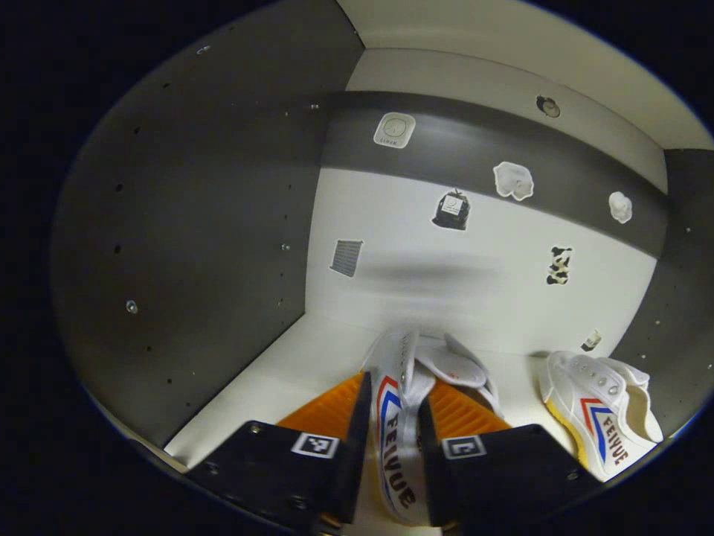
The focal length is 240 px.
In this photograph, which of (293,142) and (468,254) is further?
(468,254)

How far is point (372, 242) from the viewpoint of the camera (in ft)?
0.772

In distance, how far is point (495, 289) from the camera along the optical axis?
212 mm

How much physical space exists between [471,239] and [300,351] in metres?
0.211

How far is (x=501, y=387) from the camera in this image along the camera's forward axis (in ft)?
0.609

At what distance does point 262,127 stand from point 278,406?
226 mm

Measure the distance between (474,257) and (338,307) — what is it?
0.168 meters

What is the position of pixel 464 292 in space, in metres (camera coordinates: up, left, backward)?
(-0.029, -0.110, -0.225)

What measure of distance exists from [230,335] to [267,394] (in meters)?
0.061

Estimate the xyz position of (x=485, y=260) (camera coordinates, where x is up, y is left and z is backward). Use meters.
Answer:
(0.009, -0.123, -0.205)

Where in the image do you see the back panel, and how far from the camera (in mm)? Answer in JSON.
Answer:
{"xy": [442, 260], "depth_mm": 220}

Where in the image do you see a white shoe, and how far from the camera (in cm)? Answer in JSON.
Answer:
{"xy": [406, 387], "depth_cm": 11.2}

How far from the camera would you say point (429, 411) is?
0.088 metres

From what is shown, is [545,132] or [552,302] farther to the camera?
[552,302]

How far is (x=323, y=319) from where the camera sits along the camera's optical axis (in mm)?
291

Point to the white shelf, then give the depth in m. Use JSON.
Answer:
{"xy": [279, 380], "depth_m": 0.180}

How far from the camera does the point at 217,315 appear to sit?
14.3cm

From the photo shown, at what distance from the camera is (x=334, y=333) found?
0.884ft

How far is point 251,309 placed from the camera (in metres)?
0.184

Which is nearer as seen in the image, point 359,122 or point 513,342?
point 359,122
